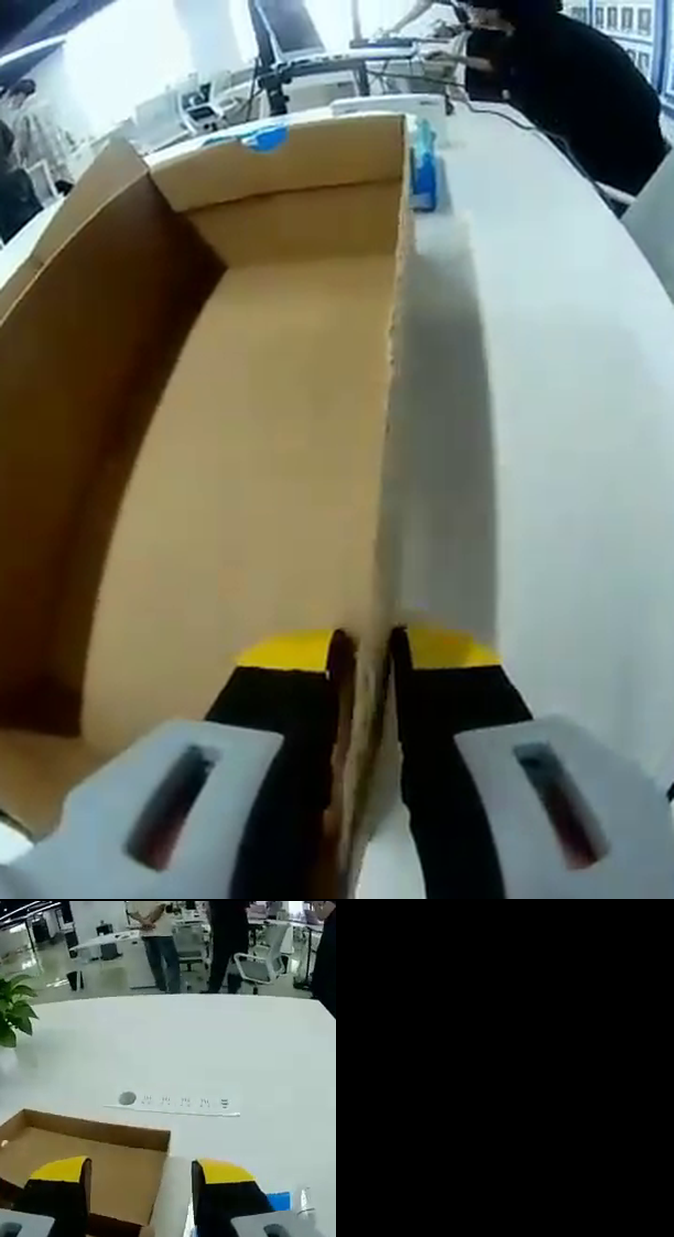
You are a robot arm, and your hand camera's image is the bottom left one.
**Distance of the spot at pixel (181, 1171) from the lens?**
I'd estimate 37.0 centimeters.

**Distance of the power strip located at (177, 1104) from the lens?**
I'd estimate 48.6 centimeters.

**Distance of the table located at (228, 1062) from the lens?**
I'd estimate 58.0 centimeters.

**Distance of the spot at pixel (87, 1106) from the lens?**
I'd estimate 49.5 centimeters.

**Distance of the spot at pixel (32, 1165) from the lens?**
I'd estimate 29.9 centimeters.

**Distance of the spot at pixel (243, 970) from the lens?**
I'd estimate 197.5 centimeters.

